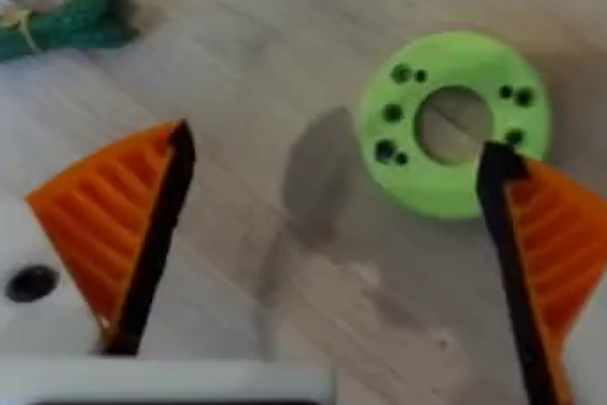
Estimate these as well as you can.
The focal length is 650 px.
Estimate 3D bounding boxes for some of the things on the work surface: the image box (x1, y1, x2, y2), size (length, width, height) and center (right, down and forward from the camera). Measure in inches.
1. green plastic ring: [357, 32, 550, 219]; [3.4, 3.1, 0.8]; [2.8, -1.5, 12.1] in

